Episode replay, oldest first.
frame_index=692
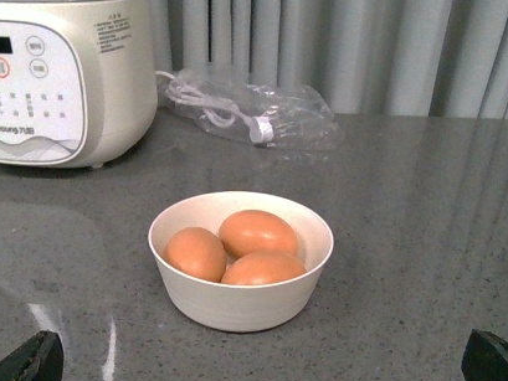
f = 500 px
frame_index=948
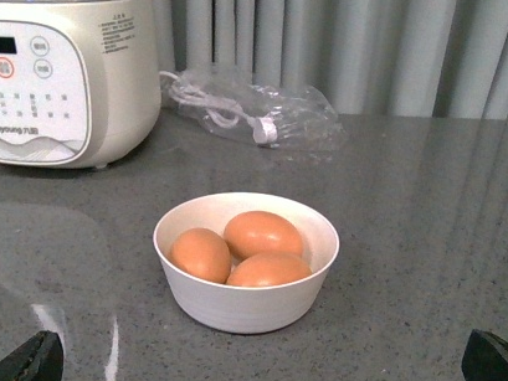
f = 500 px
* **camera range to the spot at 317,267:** 32.8 cm.
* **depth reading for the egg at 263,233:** 34.3 cm.
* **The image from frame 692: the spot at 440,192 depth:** 51.2 cm.
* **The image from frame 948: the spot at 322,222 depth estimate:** 34.5 cm.
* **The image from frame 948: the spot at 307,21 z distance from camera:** 69.0 cm.
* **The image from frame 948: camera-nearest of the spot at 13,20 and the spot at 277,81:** The spot at 13,20.
